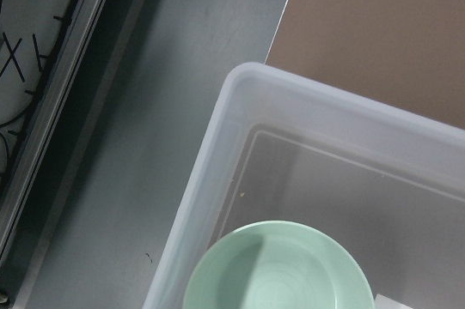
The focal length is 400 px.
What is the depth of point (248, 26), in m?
1.174
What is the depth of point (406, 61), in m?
0.304
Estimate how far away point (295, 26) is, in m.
0.315
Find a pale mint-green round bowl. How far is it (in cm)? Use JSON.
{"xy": [277, 293], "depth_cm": 29.3}
